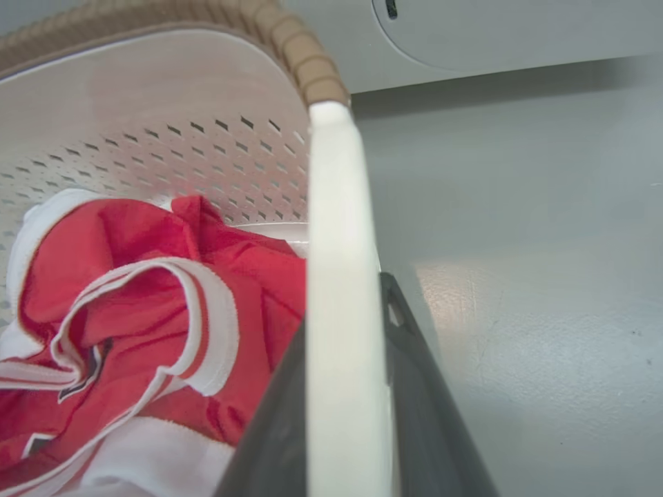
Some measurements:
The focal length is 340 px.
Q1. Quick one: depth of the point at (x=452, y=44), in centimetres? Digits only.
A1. 19.7

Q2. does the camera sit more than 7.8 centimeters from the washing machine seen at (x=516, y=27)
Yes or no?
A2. Yes

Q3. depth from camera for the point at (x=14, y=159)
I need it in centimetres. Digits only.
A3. 23.3

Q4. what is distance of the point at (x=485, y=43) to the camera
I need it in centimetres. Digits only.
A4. 19.6

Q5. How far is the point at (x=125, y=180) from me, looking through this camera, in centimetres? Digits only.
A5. 24.6

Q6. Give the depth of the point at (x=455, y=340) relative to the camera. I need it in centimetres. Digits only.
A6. 21.5

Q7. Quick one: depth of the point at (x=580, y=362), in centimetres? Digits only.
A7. 19.9

